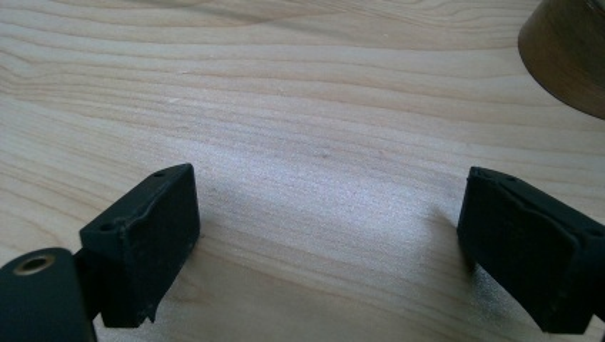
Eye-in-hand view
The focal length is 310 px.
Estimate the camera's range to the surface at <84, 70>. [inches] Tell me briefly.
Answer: About 5.2 in from the camera.
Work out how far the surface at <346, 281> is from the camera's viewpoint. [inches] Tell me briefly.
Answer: 3.7 in or so.
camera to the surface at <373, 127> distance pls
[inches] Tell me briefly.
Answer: Roughly 4.6 in.
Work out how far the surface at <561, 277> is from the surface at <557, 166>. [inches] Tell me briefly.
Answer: Somewhere around 2.8 in.
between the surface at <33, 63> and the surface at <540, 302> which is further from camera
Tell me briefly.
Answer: The surface at <33, 63> sits farther back.
